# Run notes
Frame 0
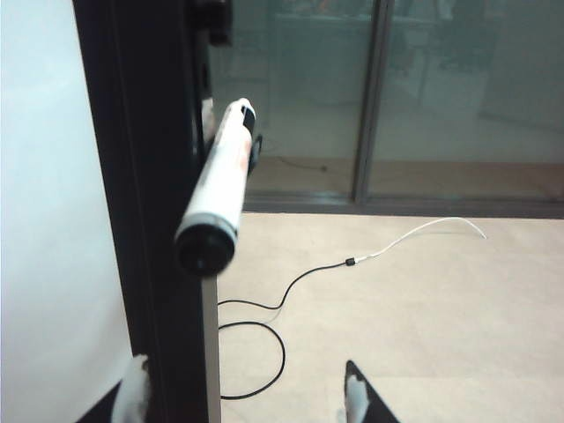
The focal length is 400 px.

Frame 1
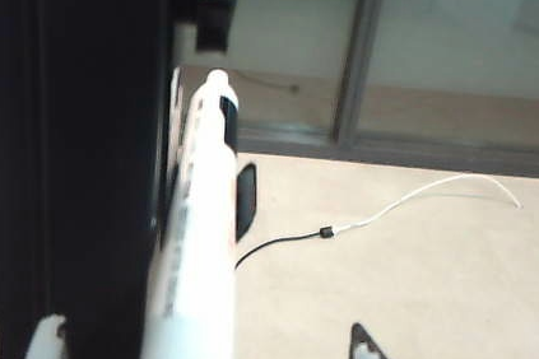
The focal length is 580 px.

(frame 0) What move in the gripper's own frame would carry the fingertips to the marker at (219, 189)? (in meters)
0.01 to the left, then 0.03 up, then 0.04 forward

